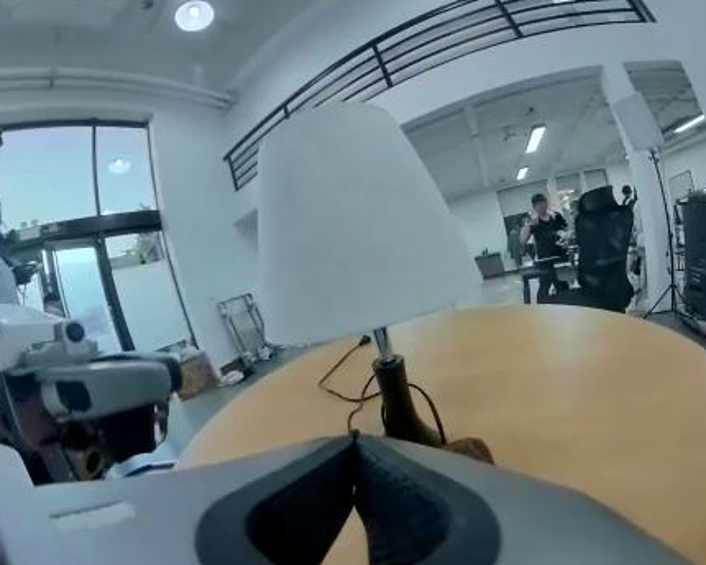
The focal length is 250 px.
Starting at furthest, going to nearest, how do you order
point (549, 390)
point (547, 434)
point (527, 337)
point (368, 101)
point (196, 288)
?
point (196, 288) → point (368, 101) → point (527, 337) → point (549, 390) → point (547, 434)

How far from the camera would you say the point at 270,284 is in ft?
0.621

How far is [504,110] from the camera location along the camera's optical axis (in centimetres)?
233.6

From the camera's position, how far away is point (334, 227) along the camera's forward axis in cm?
16.8

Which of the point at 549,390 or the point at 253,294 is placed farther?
the point at 253,294

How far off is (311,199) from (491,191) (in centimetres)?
668.5

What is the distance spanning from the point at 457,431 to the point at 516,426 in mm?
77

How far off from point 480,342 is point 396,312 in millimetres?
473

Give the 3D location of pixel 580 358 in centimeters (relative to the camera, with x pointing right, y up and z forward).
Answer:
(39.3, -12.0, 31.9)

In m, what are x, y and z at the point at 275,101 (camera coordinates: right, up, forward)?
(-1.163, 2.751, 3.287)

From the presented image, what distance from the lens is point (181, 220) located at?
10.627 ft

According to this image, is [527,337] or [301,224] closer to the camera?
[301,224]

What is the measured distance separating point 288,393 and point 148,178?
4.391 m

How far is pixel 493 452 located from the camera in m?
0.217

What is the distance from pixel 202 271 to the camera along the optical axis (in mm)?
3373

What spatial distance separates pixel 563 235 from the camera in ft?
6.759

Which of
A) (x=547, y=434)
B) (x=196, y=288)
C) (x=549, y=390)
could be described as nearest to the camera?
(x=547, y=434)

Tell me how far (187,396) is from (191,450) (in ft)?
10.111

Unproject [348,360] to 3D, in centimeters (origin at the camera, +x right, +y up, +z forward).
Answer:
(-1.2, -21.0, 64.4)

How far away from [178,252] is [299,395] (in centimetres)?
360.6

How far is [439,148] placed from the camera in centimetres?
326.2

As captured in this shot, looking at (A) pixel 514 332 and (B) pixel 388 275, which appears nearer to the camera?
(B) pixel 388 275

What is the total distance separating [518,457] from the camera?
0.197 m
